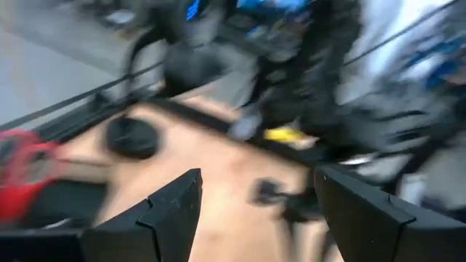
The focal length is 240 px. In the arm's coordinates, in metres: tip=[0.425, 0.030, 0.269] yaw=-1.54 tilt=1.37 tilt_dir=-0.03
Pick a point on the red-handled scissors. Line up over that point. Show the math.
Red-handled scissors: pixel (22, 185)
Going straight down, the gripper lands: below the picture
Error right in the picture ~ -0.192 m
Error up in the picture ~ 0.093 m
Picture right, in the arm's axes = (cos(yaw), sin(yaw)) = (cos(-1.54), sin(-1.54)) = (0.031, -1.000)
Picture up, in the arm's axes = (-sin(yaw), cos(yaw)) = (1.000, 0.031)
Move = error right * picture right + error up * picture up = -0.192 * (0.031, -1.000) + 0.093 * (1.000, 0.031) = (0.087, 0.195) m
Goal = tip + move = (0.425, 0.030) + (0.087, 0.195) = (0.512, 0.225) m
Length of the move = sqrt(0.087**2 + 0.195**2) = 0.214 m
Already lined up (within 0.02 m)? 0.214 >= 0.02, so no
